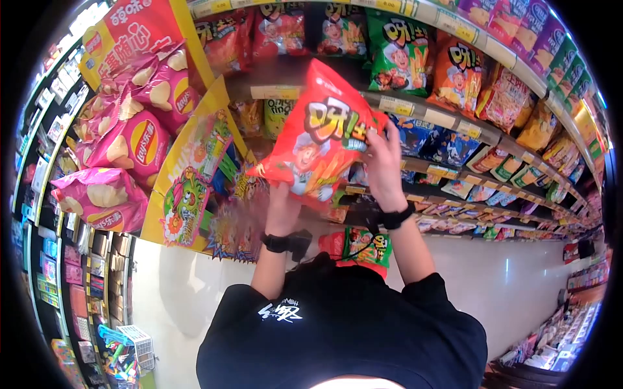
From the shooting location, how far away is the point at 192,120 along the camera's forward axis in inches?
11.21

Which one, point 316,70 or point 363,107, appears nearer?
point 316,70

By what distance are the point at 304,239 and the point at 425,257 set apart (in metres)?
0.247

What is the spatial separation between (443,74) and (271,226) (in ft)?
1.727

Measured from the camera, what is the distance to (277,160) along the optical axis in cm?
29.7

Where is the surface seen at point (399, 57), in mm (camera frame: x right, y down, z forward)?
(179, -299, 315)

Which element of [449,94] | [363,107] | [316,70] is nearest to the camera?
[316,70]

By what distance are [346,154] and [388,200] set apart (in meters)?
0.107

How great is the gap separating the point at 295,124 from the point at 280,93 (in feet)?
0.577

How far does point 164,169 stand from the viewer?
0.252 meters

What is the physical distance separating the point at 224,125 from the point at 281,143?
182mm

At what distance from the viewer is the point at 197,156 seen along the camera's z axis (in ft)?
1.103

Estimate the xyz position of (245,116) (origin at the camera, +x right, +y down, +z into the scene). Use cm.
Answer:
(-21.5, -25.5, 56.2)

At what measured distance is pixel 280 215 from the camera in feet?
1.178

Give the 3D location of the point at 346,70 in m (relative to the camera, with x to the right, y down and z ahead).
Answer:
(0.092, -0.368, 0.486)

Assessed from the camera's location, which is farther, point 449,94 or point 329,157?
point 449,94

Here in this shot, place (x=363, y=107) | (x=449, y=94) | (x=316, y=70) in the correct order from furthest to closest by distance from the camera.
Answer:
(x=449, y=94) > (x=363, y=107) > (x=316, y=70)

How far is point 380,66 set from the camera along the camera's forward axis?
0.342m

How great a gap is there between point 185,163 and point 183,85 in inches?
5.57

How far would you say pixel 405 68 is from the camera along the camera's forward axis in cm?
32.9

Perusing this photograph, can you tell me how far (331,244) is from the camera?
1049 millimetres

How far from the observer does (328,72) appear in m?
0.258
